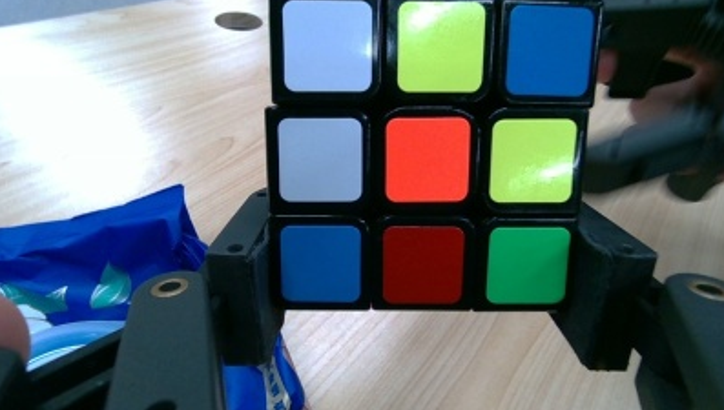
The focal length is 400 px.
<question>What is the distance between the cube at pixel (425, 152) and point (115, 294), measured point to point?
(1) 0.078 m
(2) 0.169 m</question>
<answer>2</answer>
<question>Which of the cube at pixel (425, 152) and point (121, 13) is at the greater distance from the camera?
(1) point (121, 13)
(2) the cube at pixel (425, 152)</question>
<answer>1</answer>
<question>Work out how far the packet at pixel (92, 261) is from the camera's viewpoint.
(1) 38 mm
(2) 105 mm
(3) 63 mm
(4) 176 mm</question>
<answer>4</answer>
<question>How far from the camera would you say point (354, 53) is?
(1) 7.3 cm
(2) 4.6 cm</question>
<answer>1</answer>
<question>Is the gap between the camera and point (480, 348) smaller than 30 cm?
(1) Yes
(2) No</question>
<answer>1</answer>
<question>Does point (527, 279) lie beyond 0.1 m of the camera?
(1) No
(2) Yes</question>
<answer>1</answer>
